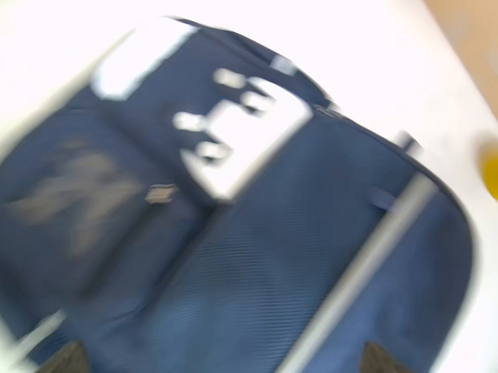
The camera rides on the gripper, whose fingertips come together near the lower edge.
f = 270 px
Looking at the image, how far left or right of the fingertips is the zipper at (158, 198)? Left by 5.9 cm.
Looking at the image, how far left or right of the fingertips is the bag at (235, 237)? Right by 0.8 cm.
How far must I push the gripper forward so the fingertips line up with the zipper at (158, 198)? 15.7 cm.
Report the distance the bag lies ahead of the fingertips along the gripper's heading. 12.0 cm.
